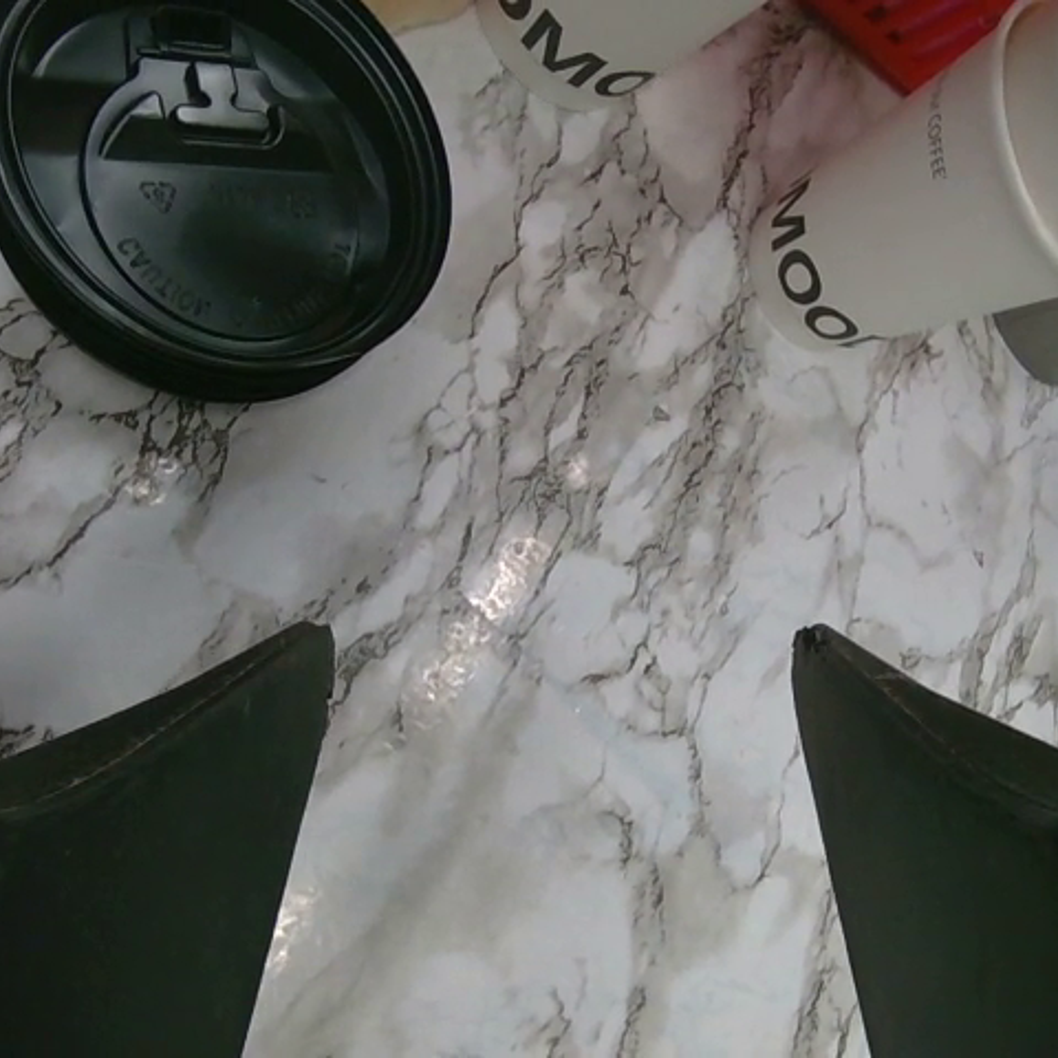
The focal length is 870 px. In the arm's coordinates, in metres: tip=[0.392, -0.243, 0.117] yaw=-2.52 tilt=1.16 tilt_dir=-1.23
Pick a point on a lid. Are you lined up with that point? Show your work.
Lid: at (206, 188)
Spot straight below the gripper: (377, 672)
Gap right in the image ≈ -0.057 m
Gap up in the image ≈ 0.099 m
Image right, in the arm's axes = (cos(yaw), sin(yaw)) = (cos(-2.52), sin(-2.52)) = (-0.813, -0.582)
Image up, in the arm's axes = (-sin(yaw), cos(yaw)) = (0.582, -0.813)
Move = gap right × image right + gap up × image up = -0.057 × (-0.813, -0.582) + 0.099 × (0.582, -0.813) = (0.104, -0.047) m
Goal = tip + move = (0.392, -0.243) + (0.104, -0.047) = (0.496, -0.290) m
Length of the move = √(0.104² + (-0.047)²) = 0.114 m
Lined up (within 0.02 m)? 0.114 ≥ 0.02, so no
